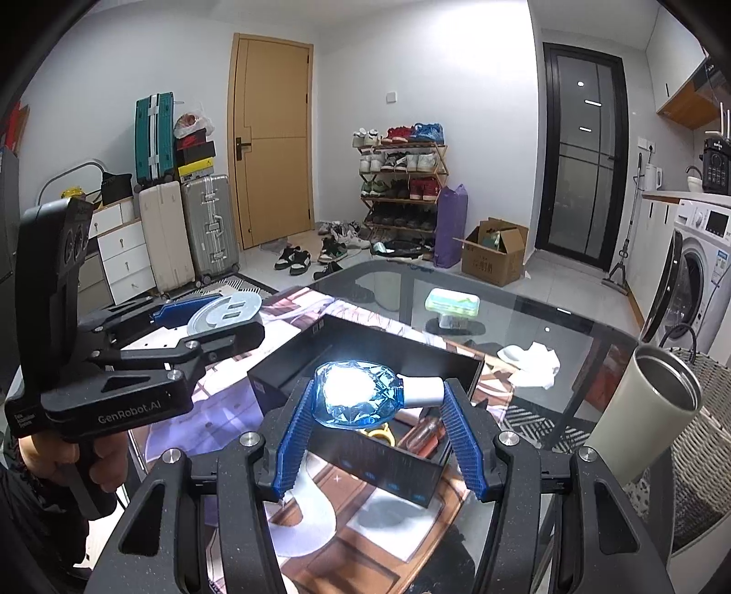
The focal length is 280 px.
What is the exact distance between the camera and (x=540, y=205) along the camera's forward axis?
79.05 inches

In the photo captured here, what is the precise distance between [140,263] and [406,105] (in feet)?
7.495

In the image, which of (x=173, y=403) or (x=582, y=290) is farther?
(x=582, y=290)

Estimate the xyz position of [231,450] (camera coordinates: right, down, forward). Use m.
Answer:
(-0.043, 0.039, 0.067)

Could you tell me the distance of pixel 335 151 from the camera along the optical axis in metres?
2.406

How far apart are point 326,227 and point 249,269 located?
1058 millimetres

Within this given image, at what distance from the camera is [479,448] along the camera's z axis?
0.072 metres

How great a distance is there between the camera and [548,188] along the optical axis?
194.3 cm

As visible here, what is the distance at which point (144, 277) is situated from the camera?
1369 millimetres

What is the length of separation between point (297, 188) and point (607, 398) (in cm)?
290.8

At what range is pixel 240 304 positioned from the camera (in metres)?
0.171

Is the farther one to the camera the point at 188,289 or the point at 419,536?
the point at 188,289

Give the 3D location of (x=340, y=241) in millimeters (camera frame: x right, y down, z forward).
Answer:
(-306, -591, 2126)

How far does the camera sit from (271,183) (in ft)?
7.538

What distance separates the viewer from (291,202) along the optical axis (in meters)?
2.565

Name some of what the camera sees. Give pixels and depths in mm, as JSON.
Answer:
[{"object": "open black rectangular box", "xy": [381, 461], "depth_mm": 178}]

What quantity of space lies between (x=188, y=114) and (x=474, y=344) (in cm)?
215.6

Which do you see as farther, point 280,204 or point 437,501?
point 280,204
